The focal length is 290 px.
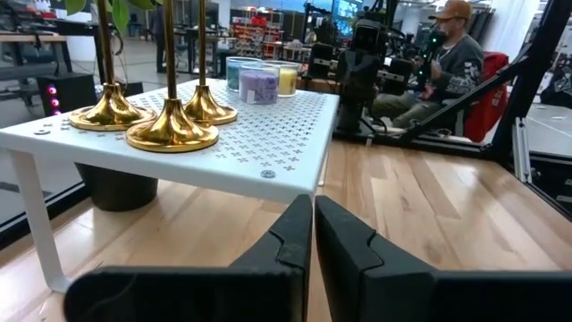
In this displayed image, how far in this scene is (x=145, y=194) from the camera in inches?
15.88

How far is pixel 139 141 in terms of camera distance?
204 mm

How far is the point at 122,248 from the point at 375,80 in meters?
0.490

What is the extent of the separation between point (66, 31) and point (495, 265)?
3.879 m

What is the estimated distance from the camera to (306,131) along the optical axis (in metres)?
0.271

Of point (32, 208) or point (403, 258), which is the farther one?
point (32, 208)

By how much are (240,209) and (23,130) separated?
0.262m

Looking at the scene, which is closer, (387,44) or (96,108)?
(96,108)

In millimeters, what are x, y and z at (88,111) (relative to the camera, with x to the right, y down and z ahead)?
(-174, -46, 249)

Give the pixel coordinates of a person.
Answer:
(447, 54)

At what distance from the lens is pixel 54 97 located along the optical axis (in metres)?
2.838

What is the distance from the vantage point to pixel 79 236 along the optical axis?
13.46 inches

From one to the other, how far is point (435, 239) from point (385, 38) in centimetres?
36.9

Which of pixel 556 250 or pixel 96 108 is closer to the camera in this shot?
pixel 96 108

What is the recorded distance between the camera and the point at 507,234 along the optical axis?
1.382ft

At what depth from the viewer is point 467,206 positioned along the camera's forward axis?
0.489m

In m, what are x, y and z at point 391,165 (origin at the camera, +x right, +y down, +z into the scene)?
(0.220, 0.004, 0.621)

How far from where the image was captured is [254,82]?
344 millimetres
